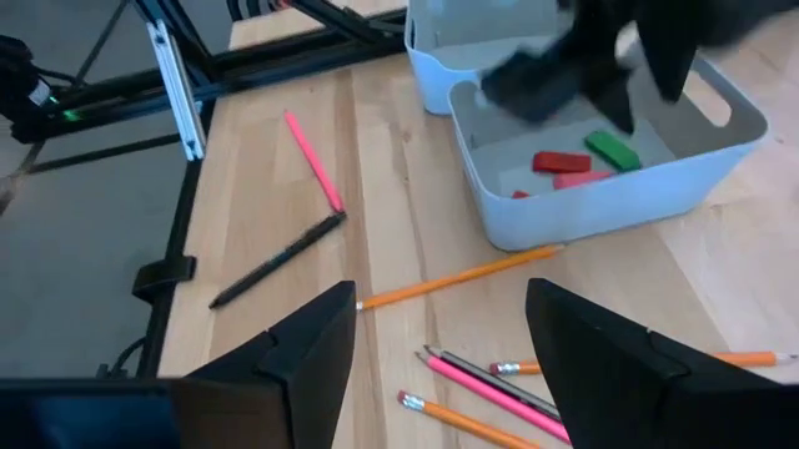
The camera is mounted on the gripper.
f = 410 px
the pencils at column 481, row 389 horizontal side vs hand = right
fingertips to the pencils at column 481, row 389 along approach axis (inches) = 4.8
TCP vertical move in camera frame for the pencils at column 481, row 389 = down
